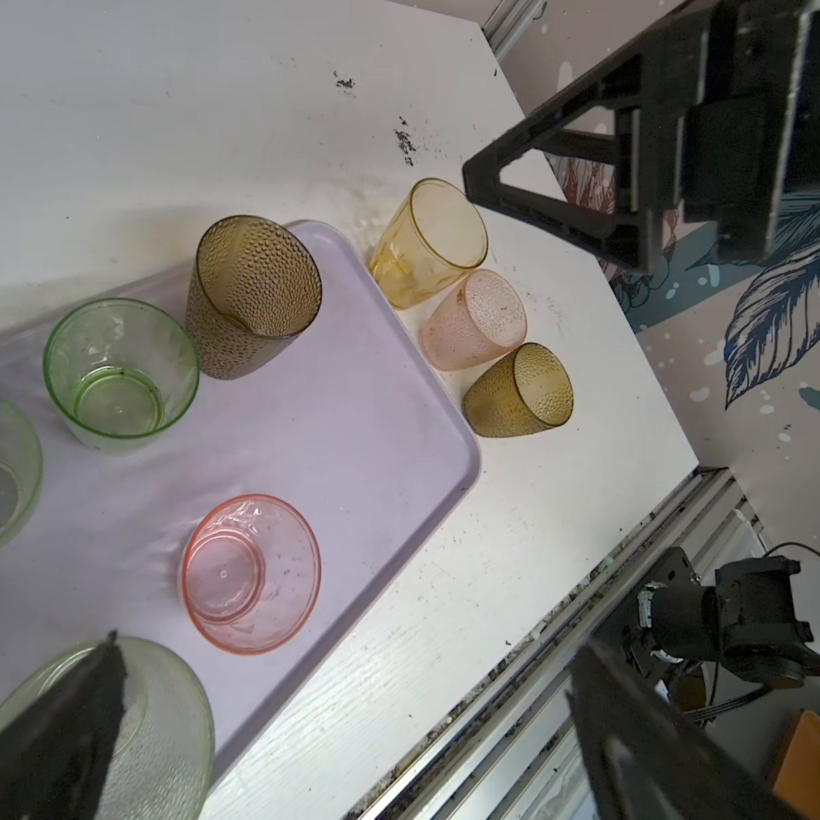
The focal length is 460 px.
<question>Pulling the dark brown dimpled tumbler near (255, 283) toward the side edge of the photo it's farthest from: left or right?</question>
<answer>right</answer>
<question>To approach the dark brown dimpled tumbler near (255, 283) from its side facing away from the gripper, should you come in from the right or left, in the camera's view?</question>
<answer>left</answer>
